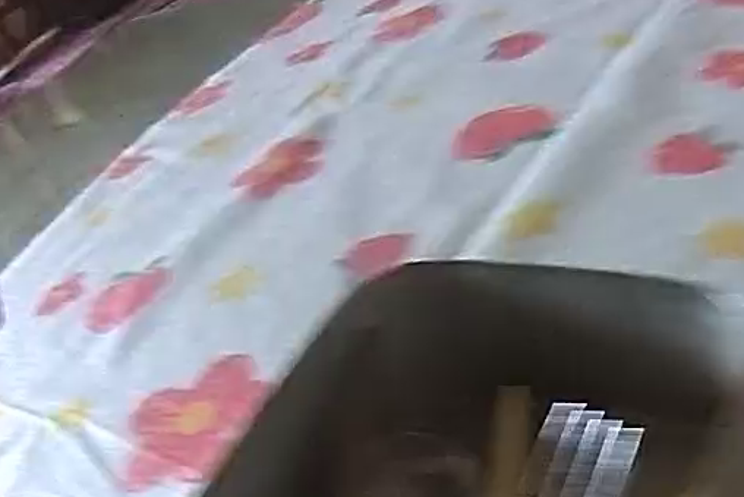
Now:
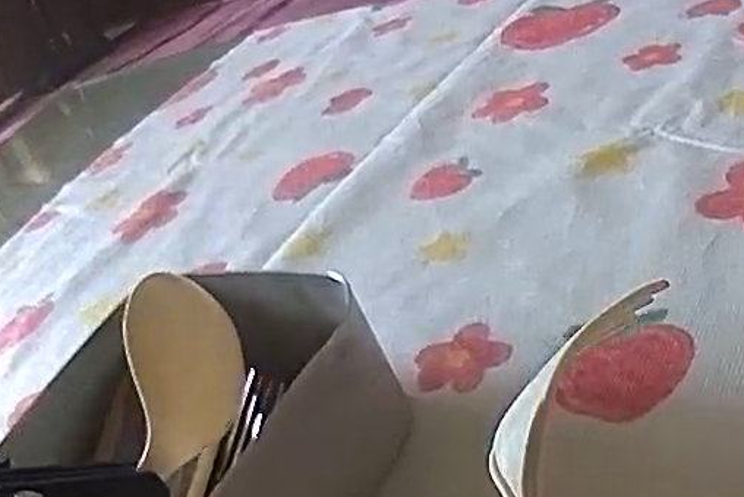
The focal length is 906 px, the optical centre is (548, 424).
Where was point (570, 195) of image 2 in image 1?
out of view
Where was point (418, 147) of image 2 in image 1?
[640, 109]
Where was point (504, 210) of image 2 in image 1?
out of view
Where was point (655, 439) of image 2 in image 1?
out of view
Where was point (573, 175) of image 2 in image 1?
out of view
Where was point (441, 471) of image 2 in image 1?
out of view
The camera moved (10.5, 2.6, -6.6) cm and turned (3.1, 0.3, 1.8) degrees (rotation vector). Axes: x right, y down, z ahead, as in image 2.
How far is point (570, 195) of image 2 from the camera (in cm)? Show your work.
In image 1: out of view, so can't triangulate
Estimated depth ≈ 38.5 cm
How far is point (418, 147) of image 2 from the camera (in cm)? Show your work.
In image 1: (640, 109)
Lens distortion: too large to triangulate
Estimated depth ≈ 46.5 cm
